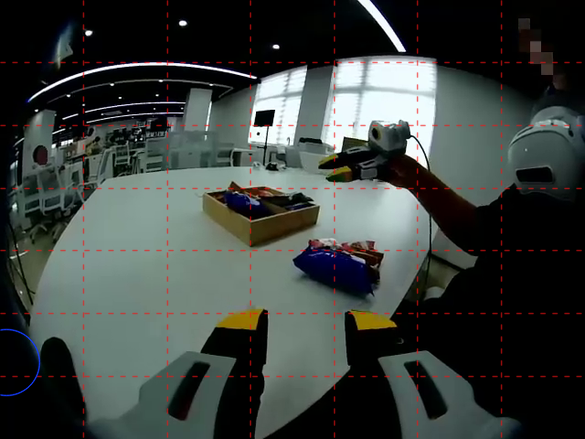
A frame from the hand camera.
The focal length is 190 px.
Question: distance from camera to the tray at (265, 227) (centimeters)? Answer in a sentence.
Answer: It's roughly 33.5 cm from the lens.

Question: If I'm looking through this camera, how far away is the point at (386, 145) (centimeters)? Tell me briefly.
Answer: Looks like 32.5 cm.

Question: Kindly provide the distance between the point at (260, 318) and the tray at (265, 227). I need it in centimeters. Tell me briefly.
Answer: About 24.6 cm, straight-line.

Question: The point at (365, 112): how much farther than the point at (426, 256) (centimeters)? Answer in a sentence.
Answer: The point at (365, 112) sits 198.8 cm further back.

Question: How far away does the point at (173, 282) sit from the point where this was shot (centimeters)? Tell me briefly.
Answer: 19.9 cm, roughly.

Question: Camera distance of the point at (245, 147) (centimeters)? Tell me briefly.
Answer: Looks like 438.9 cm.

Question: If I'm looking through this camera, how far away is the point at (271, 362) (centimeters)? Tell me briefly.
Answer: Estimated at 13.8 cm.

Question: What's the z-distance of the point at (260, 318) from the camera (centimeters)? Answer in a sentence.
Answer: It's roughly 9.6 cm from the lens.

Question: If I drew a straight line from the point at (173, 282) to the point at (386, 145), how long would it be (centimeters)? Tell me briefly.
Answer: Straight line: 41.8 cm.

